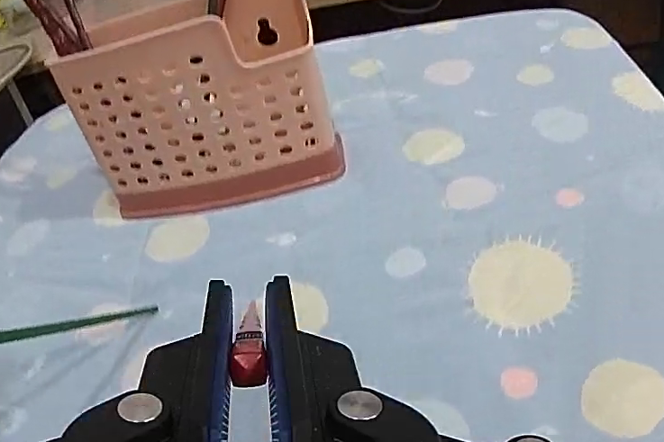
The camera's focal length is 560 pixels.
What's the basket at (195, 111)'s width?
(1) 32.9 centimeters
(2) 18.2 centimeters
2
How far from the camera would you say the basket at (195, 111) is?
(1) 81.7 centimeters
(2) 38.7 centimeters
2
